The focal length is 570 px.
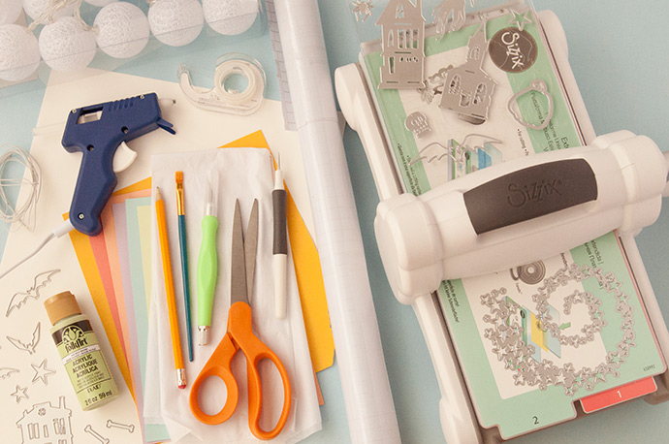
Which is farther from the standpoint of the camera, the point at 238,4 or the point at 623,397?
the point at 238,4

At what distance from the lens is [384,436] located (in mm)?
613

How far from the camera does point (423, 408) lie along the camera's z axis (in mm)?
657

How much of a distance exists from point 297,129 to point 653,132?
1.53ft

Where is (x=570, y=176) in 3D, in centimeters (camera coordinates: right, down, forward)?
(22, -4, 54)

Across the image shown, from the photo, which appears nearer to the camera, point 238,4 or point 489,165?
point 489,165

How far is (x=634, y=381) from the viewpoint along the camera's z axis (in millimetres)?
578

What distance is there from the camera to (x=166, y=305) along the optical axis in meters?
0.66

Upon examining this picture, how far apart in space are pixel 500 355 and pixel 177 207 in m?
0.40

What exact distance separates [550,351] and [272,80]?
0.47m

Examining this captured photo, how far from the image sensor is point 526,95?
632 millimetres

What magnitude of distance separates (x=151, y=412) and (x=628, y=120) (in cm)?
69

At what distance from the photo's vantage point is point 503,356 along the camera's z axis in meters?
0.57

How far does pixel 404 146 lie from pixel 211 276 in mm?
263

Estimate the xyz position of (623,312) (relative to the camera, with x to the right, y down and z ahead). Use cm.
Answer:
(30, 9, 59)

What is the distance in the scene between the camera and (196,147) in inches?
28.6

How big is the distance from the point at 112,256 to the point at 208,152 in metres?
0.17

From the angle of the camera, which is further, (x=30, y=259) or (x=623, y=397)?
(x=30, y=259)

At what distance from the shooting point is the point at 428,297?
0.59 meters

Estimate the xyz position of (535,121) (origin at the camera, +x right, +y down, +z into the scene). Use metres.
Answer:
(0.22, -0.11, 0.63)

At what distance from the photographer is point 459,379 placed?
576 millimetres
